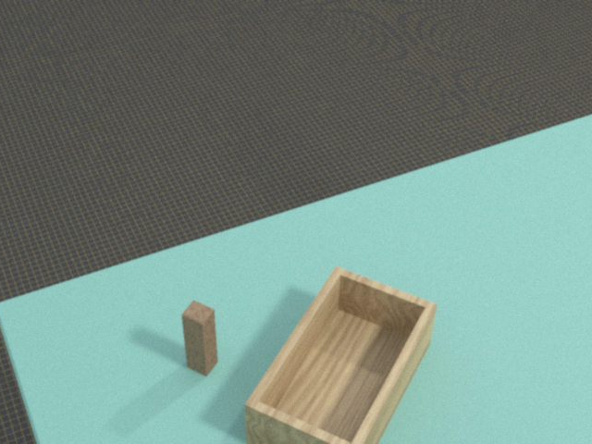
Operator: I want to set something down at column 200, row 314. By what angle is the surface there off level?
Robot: 1°
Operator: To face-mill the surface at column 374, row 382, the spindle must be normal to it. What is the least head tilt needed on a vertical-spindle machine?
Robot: 0°
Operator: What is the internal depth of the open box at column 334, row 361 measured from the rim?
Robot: 3.6 cm
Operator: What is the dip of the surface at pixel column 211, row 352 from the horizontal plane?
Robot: 90°
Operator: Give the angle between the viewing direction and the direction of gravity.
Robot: 46°
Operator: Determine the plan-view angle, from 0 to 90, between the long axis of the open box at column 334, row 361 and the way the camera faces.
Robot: 26°
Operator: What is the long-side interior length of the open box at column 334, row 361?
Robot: 11.7 cm
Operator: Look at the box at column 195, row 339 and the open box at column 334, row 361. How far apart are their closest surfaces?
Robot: 4.8 cm
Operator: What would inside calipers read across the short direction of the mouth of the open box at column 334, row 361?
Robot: 6.1 cm
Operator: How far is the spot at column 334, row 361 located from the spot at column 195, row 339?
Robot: 9.7 cm
